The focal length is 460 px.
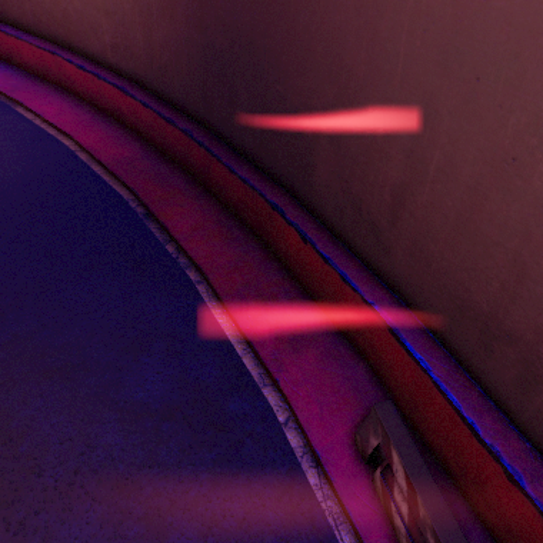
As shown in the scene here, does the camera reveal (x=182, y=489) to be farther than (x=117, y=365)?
No

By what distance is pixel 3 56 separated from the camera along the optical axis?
18.3 m

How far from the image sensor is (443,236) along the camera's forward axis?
663cm

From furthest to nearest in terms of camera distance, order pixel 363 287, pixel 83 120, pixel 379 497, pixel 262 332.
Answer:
1. pixel 83 120
2. pixel 262 332
3. pixel 363 287
4. pixel 379 497

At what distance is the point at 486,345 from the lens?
6437 mm

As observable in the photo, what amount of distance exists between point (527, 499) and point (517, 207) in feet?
11.8

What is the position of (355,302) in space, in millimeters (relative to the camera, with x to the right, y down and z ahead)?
(1553, 516, 8345)

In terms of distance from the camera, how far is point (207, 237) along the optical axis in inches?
435

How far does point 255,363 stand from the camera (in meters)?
8.70

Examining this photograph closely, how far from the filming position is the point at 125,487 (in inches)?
281

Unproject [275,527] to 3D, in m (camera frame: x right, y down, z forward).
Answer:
(0.11, 3.39, 6.79)

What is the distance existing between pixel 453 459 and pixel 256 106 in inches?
312

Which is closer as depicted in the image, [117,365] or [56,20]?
[117,365]

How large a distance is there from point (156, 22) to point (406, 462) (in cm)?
1219

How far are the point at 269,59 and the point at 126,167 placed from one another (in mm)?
5816

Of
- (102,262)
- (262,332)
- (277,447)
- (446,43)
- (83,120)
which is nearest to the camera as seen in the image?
(446,43)

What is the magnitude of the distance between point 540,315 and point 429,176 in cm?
244

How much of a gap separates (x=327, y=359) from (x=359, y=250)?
6.85 ft

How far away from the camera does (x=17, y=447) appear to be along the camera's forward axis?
7508 mm

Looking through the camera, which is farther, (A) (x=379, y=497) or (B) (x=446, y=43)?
(A) (x=379, y=497)

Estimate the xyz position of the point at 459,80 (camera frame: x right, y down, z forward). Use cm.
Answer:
(248, -252, 550)

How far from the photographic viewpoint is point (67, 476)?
285 inches

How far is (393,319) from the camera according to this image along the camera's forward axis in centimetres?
771
